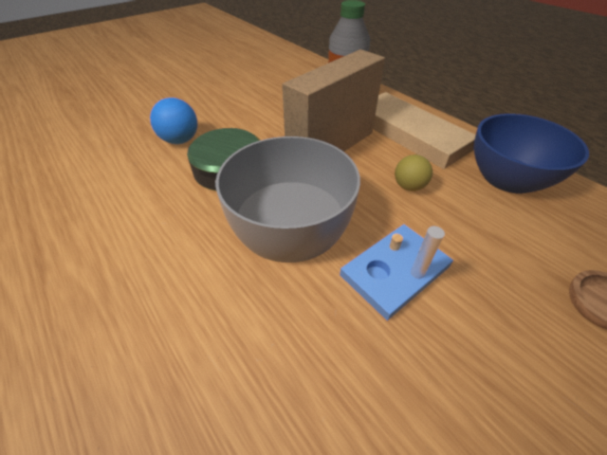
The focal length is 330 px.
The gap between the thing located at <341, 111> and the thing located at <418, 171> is 7.7 cm.
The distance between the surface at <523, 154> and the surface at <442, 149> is 10.2 cm.
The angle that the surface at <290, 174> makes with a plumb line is 17 degrees.
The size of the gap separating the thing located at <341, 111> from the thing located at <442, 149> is 0.9 cm.
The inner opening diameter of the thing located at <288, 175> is 12.4 cm.
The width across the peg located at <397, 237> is 1.0 cm.
